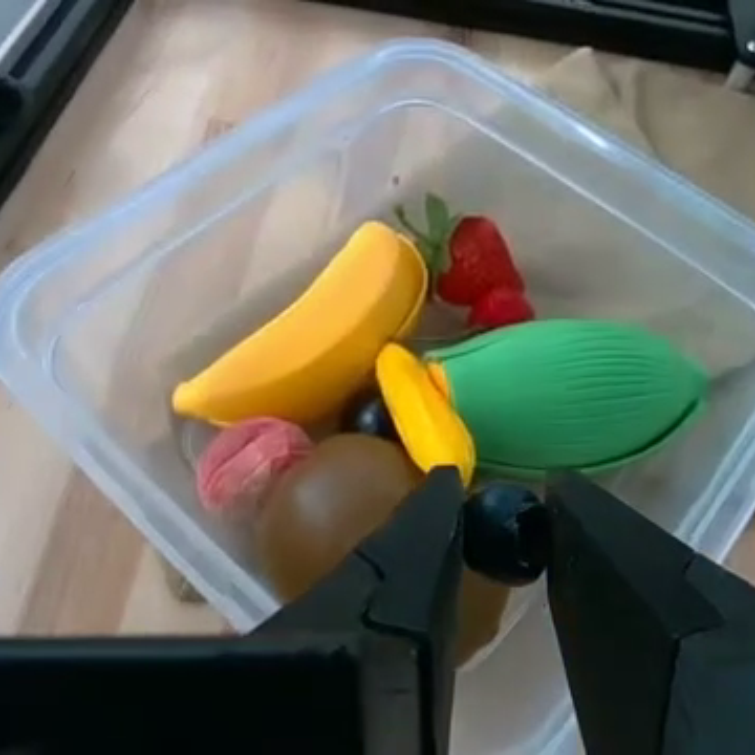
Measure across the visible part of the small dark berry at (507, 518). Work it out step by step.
Actual size ≈ 1.5 cm
Edges: (507, 483), (507, 584)
Size in pixels = 584 - 483 = 101 px
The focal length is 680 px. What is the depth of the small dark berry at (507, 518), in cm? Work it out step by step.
Distance from the camera = focal length · actual size / size in pixels = 680 · 1.5 / 101 = 10.1 cm
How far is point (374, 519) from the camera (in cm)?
15.9
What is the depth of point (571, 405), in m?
0.190
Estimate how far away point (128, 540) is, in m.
0.201
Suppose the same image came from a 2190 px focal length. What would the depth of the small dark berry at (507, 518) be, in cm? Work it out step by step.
Distance from the camera = focal length · actual size / size in pixels = 2190 · 1.5 / 101 = 32.5 cm
